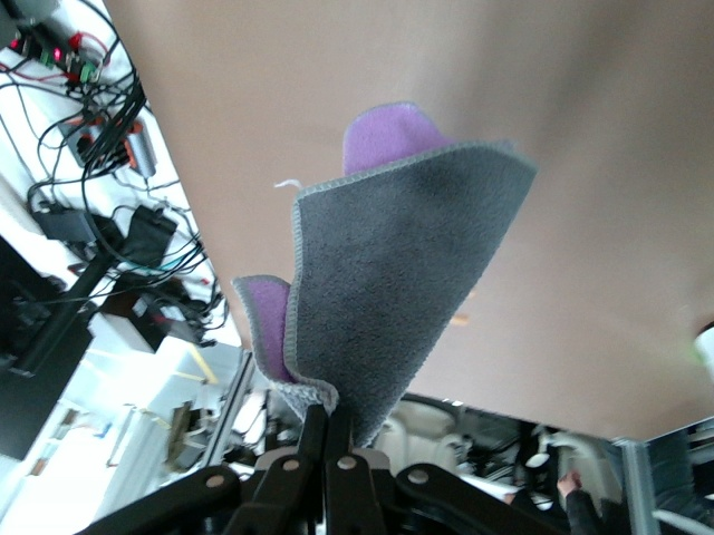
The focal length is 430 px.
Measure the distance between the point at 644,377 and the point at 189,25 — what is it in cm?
103.9

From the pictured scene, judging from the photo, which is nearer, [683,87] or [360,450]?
[360,450]

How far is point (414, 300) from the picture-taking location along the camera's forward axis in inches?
6.86

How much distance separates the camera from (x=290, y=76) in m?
0.532

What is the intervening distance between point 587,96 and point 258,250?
610mm

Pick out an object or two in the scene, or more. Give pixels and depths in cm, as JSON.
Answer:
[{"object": "towel", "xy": [391, 269], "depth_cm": 17.5}]

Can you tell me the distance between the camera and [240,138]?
2.066 feet

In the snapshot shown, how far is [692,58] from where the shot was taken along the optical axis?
1.361ft

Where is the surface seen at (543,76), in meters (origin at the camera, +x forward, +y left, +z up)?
(0.461, -0.198, 0.208)

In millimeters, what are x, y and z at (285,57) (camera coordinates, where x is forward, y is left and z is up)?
(513, 89, 254)

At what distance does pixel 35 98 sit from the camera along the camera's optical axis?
0.668 meters

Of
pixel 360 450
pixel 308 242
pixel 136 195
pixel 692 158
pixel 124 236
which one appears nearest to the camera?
pixel 360 450

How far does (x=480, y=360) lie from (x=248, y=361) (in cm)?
67.9

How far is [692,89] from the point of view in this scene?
1.433 ft

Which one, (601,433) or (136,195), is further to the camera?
(601,433)

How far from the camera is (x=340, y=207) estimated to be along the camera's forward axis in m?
0.179

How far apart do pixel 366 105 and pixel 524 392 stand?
2.840ft

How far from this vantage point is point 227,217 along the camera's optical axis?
0.791 meters
